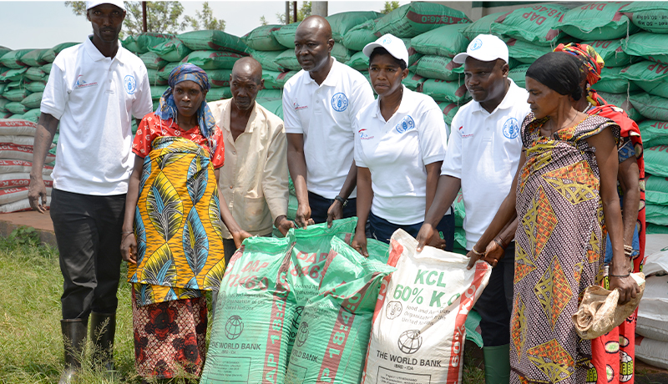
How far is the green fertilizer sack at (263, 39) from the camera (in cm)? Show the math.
Edges: (241, 38), (284, 48)
Real size ≈ 38.3 cm
Apparent size = √((284 − 241)² + (48 − 38)²) = 44 px
Focal length ≈ 560 px
Depth = focal length × real size ÷ apparent size = 560 × 38.3 ÷ 44 = 487.5 cm
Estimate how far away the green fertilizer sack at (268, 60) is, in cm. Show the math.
Edges: (251, 52), (281, 53)
Real size ≈ 25.4 cm
Apparent size = √((281 − 251)² + (53 − 52)²) = 30 px
Depth = focal length × real size ÷ apparent size = 560 × 25.4 ÷ 30 = 474.1 cm
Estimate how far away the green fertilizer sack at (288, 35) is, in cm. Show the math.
Edges: (272, 33), (301, 21)
Real size ≈ 25.2 cm
Apparent size = √((301 − 272)² + (33 − 21)²) = 31 px
Depth = focal length × real size ÷ apparent size = 560 × 25.2 ÷ 31 = 455.2 cm
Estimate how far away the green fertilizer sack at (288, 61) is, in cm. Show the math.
Edges: (288, 49), (297, 70)
Real size ≈ 19.3 cm
Apparent size = √((297 − 288)² + (70 − 49)²) = 23 px
Depth = focal length × real size ÷ apparent size = 560 × 19.3 ÷ 23 = 469.9 cm
